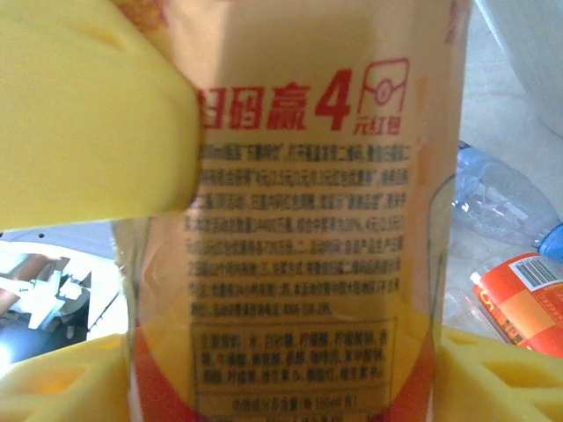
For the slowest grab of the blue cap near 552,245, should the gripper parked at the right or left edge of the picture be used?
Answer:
left
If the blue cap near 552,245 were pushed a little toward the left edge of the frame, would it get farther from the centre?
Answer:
no
